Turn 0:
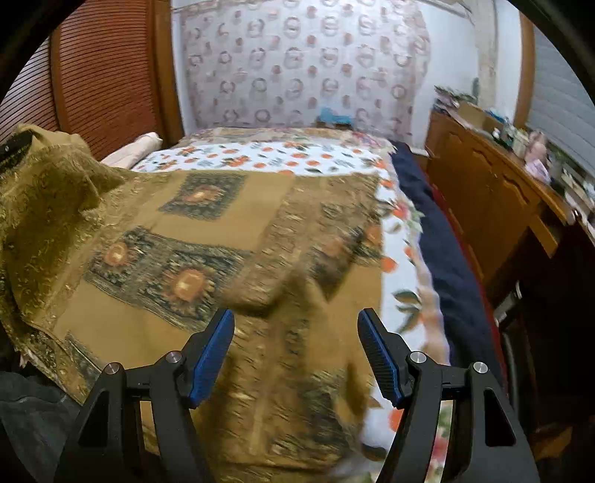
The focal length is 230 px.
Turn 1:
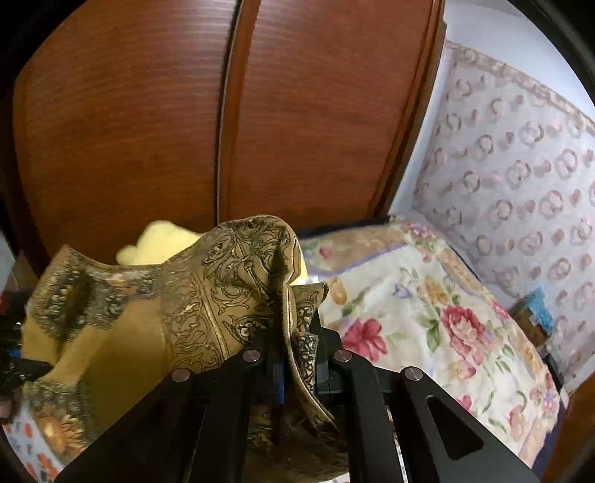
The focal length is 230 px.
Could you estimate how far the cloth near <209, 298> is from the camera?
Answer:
The estimated depth of the cloth near <209, 298> from the camera is 0.12 metres.
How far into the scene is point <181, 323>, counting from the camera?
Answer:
The range from the camera to point <181, 323> is 0.11 metres.
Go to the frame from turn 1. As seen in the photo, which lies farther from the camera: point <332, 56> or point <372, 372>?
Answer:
Of the two, point <332, 56> and point <372, 372>, the farther is point <332, 56>.
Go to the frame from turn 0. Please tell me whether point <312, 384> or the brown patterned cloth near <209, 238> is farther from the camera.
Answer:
Looking at point <312, 384> and the brown patterned cloth near <209, 238>, the one further back is the brown patterned cloth near <209, 238>.
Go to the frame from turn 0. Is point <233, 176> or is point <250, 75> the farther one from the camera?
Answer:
Comparing point <233, 176> with point <250, 75>, the object at greater depth is point <250, 75>.
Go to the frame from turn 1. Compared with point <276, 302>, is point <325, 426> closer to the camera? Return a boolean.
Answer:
true
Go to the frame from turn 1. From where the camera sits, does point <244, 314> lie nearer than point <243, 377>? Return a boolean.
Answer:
false
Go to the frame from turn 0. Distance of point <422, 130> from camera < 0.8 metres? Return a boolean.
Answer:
false
